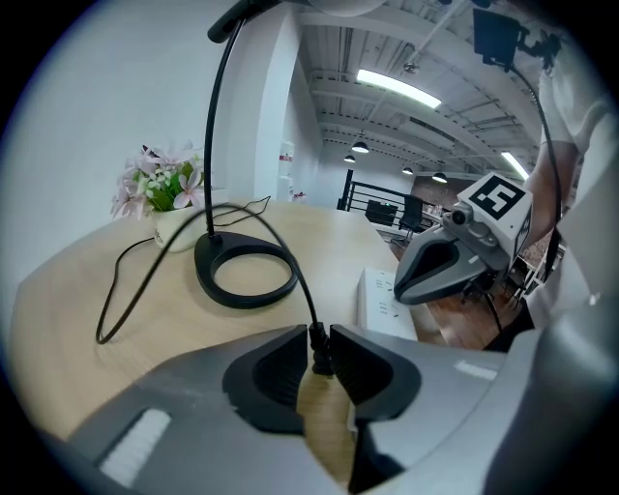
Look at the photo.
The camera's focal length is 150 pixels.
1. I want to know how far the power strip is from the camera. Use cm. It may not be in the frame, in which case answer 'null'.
15.8 cm
